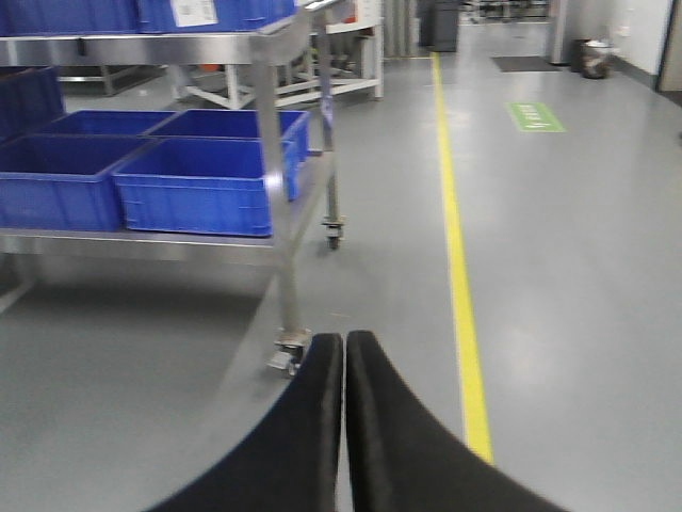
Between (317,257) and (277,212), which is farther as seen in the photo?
(317,257)

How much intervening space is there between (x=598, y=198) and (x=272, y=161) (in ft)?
6.119

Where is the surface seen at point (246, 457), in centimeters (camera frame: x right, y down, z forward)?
(-1.2, 2.9, 7.1)

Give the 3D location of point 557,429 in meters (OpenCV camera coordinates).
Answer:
(0.528, 0.463, 1.291)

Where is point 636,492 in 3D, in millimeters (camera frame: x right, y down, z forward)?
(632, 541, 1131)

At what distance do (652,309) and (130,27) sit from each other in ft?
5.697

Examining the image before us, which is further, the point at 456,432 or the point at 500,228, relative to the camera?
the point at 500,228

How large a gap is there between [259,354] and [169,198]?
1.744ft

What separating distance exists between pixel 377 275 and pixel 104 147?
1.018 m

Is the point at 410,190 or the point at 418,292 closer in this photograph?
the point at 418,292

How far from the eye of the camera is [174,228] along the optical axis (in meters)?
1.449

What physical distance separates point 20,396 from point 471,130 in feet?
9.682

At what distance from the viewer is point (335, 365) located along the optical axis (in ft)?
0.323

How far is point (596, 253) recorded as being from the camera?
203.7cm

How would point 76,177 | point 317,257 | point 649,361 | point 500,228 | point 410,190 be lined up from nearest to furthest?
point 76,177, point 649,361, point 317,257, point 500,228, point 410,190

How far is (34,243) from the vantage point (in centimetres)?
144.3

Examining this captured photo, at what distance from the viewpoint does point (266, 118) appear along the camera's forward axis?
1.182 metres

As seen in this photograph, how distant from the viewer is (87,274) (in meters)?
2.032

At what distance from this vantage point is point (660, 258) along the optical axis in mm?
1989

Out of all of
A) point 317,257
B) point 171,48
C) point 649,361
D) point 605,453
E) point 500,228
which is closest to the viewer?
point 171,48

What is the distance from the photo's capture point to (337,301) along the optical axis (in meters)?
1.814

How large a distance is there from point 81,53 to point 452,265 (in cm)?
139.4

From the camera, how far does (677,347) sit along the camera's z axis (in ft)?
5.053
